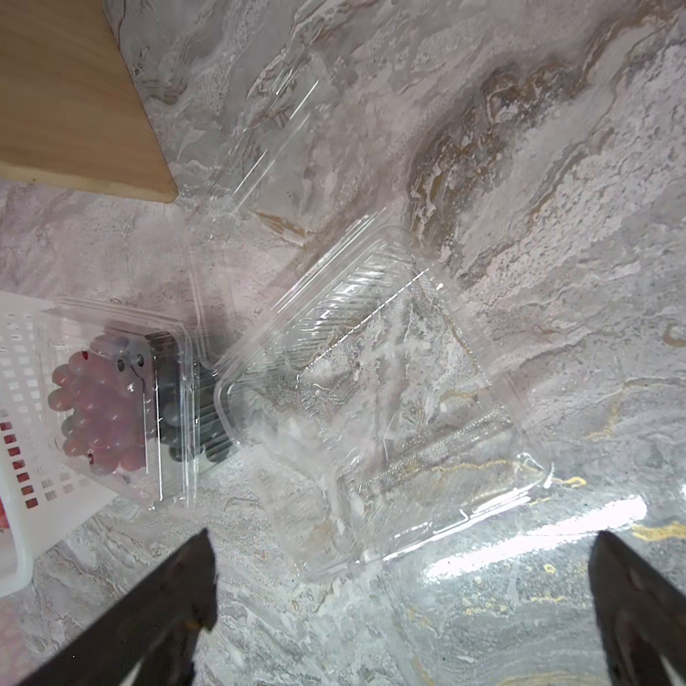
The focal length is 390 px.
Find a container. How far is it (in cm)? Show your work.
Pixel: (370, 415)
Edges: (298, 282), (434, 539)
Size in the image = √((434 - 298)² + (539 - 282)²) = 291 px
Real size ≈ 18.7 cm
Distance = focal length · real size / size in the image = 390 · 18.7 / 291 = 25.1 cm
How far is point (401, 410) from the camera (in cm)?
25.1
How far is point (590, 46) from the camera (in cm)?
18.0
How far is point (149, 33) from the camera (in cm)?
31.1
